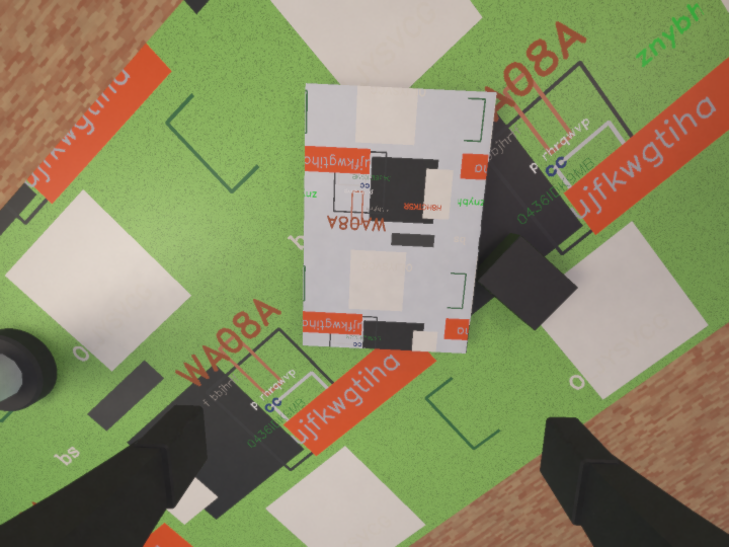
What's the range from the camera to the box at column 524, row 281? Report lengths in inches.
12.8 in

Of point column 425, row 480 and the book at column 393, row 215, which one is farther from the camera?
Point column 425, row 480

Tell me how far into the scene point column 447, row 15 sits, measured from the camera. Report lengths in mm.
304 mm

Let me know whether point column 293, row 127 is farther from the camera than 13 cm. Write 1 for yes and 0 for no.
1

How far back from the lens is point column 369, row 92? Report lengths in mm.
297 mm

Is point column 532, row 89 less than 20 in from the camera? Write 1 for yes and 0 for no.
1

